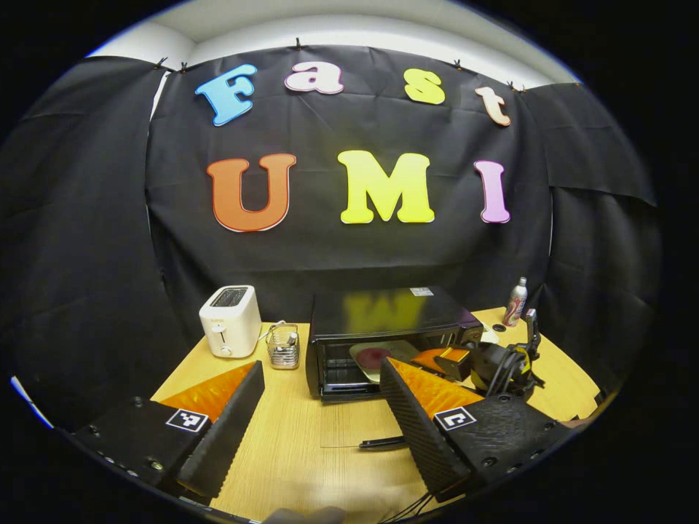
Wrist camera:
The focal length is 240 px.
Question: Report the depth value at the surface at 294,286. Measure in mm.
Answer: 765 millimetres

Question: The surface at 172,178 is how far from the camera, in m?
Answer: 0.597 metres

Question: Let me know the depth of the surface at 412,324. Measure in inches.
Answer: 15.2 inches

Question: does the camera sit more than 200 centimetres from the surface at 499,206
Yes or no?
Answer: no

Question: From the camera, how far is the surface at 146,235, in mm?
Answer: 558 millimetres

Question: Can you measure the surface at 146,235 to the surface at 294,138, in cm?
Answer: 63.3 centimetres

